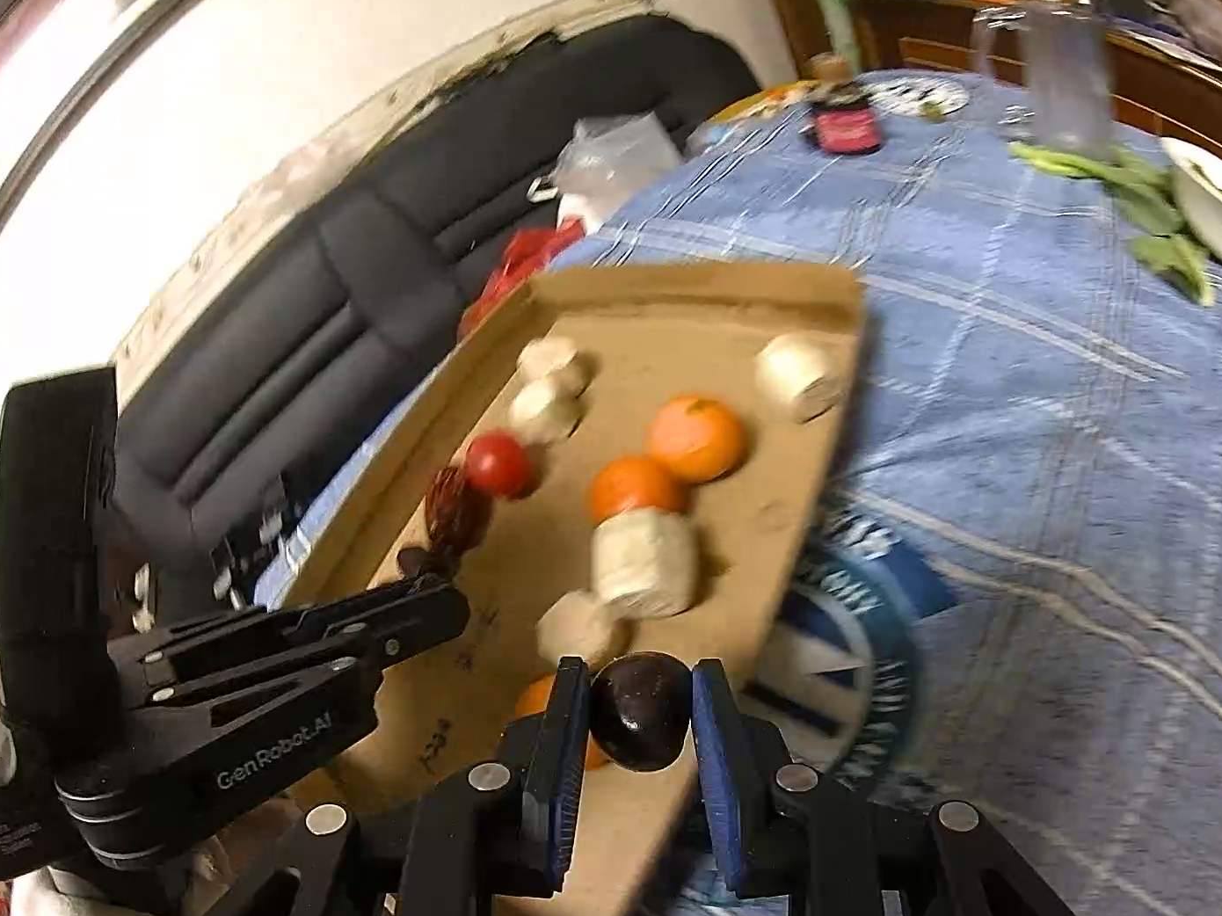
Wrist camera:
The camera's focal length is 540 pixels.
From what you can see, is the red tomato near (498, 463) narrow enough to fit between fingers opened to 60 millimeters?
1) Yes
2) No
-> 1) Yes
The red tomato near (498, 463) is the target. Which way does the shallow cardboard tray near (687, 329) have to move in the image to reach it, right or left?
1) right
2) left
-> 2) left
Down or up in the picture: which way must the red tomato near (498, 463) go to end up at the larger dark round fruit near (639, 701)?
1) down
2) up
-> 1) down
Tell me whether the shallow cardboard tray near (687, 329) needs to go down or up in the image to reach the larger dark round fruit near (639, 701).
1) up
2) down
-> 2) down
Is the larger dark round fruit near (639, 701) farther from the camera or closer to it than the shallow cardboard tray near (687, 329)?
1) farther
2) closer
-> 2) closer
